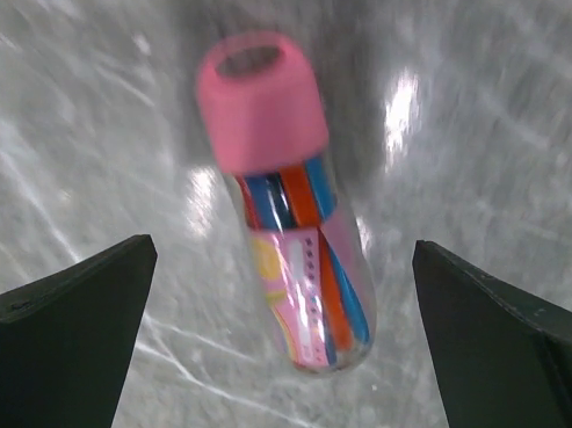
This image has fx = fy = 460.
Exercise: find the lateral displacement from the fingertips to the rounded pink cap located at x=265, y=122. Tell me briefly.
Best guess: 0.6 cm left.
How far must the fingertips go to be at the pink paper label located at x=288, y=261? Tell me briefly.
Distance is 2.0 cm.
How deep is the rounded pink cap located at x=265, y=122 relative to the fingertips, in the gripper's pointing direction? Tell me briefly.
Estimated 3.1 cm.
